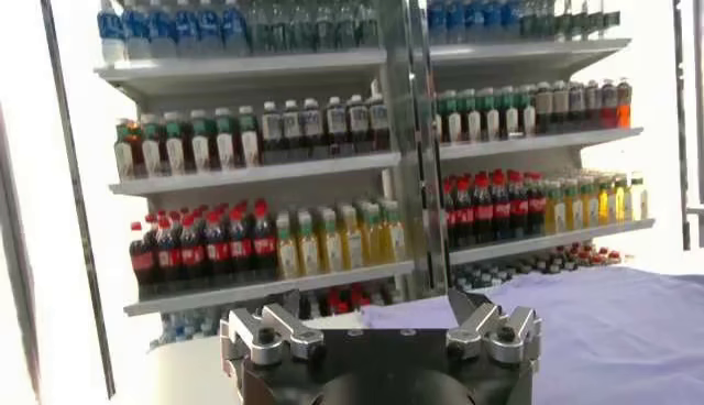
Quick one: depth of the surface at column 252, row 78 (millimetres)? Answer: Approximately 1231 mm.
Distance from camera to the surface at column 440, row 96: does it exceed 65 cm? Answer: Yes.
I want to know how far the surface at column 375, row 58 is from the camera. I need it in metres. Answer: Approximately 1.189 m.
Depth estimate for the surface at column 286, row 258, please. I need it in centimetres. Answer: Approximately 113.8 cm.
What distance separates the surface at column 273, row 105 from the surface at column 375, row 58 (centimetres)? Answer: Approximately 36.7 cm.
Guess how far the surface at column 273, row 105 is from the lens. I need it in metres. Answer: Approximately 1.157 m.
